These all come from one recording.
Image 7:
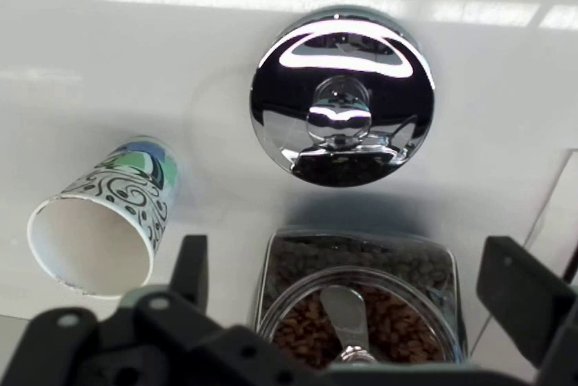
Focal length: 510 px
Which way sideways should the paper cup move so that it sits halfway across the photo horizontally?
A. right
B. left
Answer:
A. right
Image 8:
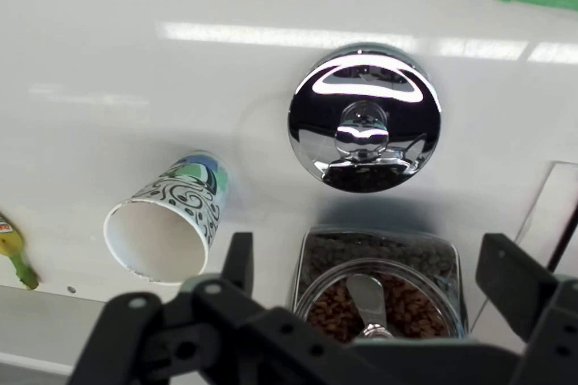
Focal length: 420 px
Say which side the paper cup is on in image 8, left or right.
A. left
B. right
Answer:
A. left
